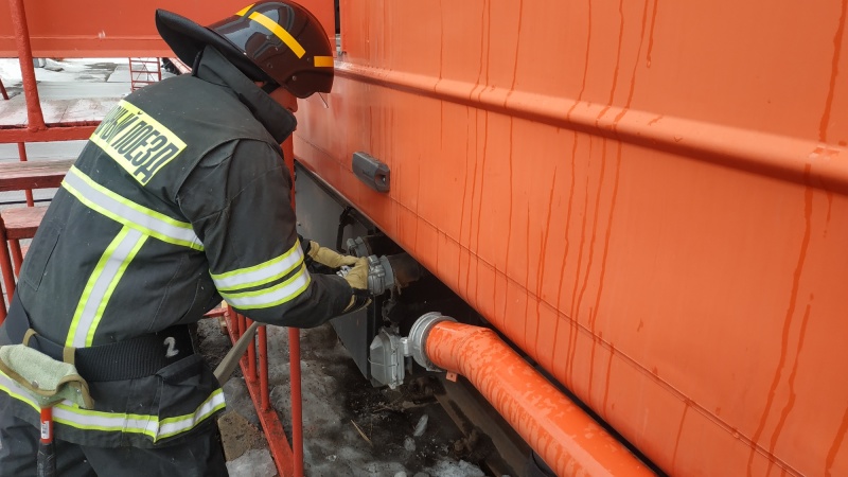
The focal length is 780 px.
I'm wondering whether the yellow helmet stripe at <276, 31> is less wide than 0.03m. Write 1 for yes and 0 for no.

1

Of the white reflective band at <129, 211> and the tan work glove at <358, 284>, which has the smaller depth?

white reflective band

Check whether the width of the white reflective band at <129, 211> is under 0.09m. Write 1 for yes and 0 for no.

1

